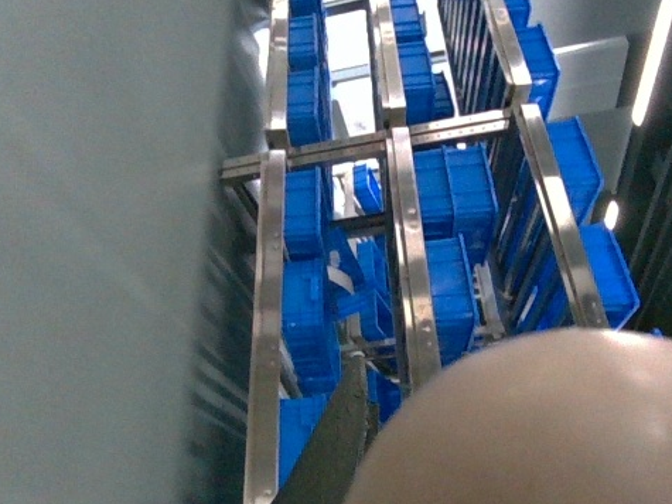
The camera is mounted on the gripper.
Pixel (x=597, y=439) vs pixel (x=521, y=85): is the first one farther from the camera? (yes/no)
No
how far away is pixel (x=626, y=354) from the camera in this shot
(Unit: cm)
7.4 centimetres
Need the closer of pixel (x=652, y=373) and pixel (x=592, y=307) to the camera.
Pixel (x=652, y=373)
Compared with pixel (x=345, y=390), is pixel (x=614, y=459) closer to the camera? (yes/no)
Yes
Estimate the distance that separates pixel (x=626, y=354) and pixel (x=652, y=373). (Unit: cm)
0.4 centimetres
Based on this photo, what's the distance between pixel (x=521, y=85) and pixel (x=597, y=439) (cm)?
242.7 centimetres
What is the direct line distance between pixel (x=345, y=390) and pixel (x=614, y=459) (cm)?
5.6 centimetres
